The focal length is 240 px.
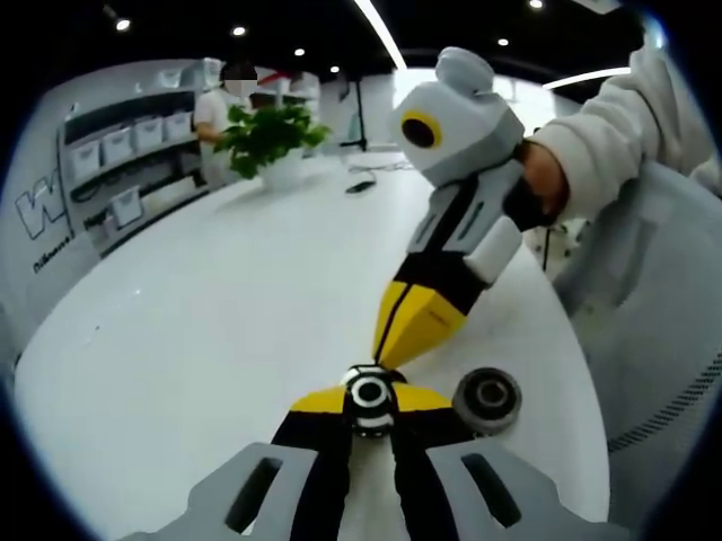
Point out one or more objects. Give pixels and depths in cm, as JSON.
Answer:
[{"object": "held wheel", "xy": [369, 388], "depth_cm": 12.5}, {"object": "person", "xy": [214, 112], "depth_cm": 93.9}]

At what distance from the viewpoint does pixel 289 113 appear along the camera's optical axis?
1.831ft

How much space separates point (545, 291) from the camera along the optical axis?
20.5cm

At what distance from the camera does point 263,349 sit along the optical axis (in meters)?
0.173

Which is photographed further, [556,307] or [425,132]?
[556,307]

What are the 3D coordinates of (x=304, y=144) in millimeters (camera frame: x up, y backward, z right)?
(399, -630, -188)

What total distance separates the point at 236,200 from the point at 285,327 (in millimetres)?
674

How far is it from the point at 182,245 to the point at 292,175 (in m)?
0.409

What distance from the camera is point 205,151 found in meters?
1.608

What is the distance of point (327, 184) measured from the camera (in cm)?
68.3

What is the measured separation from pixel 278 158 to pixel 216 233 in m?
0.315

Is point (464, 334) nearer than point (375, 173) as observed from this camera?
Yes

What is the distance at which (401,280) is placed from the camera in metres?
0.145

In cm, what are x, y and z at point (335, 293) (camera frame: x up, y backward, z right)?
(-1.6, -23.0, -2.9)

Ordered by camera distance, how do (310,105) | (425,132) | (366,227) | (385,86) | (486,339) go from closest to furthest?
(425,132) → (486,339) → (366,227) → (310,105) → (385,86)

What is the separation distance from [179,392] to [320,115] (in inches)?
211.32

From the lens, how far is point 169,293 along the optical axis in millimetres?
249

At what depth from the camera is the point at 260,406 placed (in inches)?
5.16
